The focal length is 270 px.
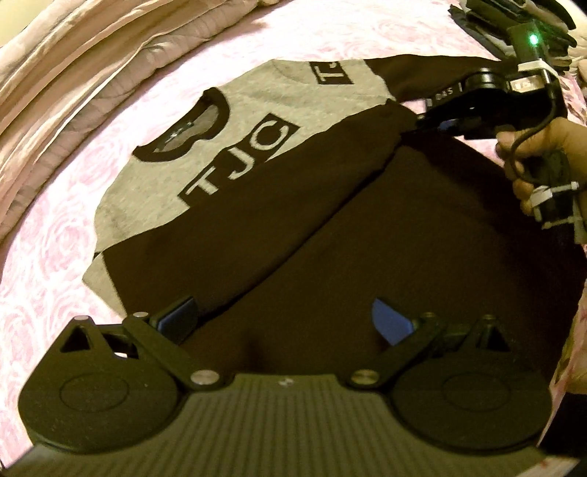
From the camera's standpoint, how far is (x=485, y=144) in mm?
286

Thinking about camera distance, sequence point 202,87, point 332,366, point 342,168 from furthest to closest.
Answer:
1. point 202,87
2. point 342,168
3. point 332,366

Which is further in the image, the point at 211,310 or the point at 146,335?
the point at 211,310

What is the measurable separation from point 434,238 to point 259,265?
0.541 ft

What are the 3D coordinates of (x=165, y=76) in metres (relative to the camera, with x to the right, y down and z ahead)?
(-0.245, -0.308, 0.416)

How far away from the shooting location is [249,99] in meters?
0.349

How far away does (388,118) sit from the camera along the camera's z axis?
0.302 meters

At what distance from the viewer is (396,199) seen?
0.259 metres

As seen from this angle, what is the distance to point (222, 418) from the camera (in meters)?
0.048

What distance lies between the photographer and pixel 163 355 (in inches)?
2.73

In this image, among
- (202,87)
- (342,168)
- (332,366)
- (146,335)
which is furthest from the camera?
(202,87)

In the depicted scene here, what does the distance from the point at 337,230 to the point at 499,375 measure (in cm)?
20.6

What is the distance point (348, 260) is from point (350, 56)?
14.17 inches

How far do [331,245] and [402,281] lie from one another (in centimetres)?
7.1

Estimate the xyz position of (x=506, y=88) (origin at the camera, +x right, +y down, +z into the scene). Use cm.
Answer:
(14.3, -10.1, 12.2)

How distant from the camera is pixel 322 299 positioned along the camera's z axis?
228 mm

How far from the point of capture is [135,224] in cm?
28.1

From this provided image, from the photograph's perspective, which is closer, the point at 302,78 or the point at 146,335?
the point at 146,335

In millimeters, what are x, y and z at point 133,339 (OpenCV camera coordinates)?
(-54, 34, 77)

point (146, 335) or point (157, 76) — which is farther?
point (157, 76)

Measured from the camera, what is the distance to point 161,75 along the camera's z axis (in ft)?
1.378

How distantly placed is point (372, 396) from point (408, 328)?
4.8 cm

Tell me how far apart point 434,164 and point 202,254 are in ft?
0.859
